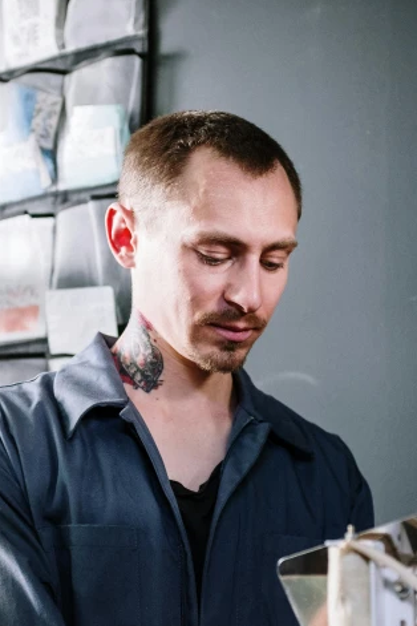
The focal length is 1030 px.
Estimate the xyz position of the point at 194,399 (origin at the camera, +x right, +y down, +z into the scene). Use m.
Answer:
(-0.02, 0.14, 1.62)

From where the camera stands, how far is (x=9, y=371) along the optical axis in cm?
244

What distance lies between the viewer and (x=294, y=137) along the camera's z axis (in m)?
2.12

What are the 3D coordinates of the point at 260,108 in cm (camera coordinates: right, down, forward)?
(11, -43, 218)

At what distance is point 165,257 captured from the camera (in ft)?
5.01

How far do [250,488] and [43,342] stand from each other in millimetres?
994

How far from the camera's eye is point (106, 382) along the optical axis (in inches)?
60.1

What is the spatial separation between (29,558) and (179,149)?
65 centimetres

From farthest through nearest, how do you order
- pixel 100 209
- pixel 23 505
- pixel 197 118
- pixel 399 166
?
pixel 100 209, pixel 399 166, pixel 197 118, pixel 23 505

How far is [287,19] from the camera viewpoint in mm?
2180

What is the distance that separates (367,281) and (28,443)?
2.66 ft

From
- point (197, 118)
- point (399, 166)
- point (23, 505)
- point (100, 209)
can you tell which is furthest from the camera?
point (100, 209)

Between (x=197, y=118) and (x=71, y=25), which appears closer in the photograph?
(x=197, y=118)

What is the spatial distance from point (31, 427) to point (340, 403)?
2.37ft

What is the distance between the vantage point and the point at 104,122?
238 centimetres

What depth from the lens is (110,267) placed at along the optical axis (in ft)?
7.62

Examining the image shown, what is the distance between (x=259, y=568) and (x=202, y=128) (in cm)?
67

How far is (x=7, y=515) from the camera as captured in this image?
4.31ft

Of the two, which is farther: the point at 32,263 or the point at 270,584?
the point at 32,263

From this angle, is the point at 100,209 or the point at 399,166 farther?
the point at 100,209

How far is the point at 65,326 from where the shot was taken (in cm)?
235

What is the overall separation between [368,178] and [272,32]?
0.42 metres

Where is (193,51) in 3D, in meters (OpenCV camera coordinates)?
(-0.03, -0.58, 2.32)
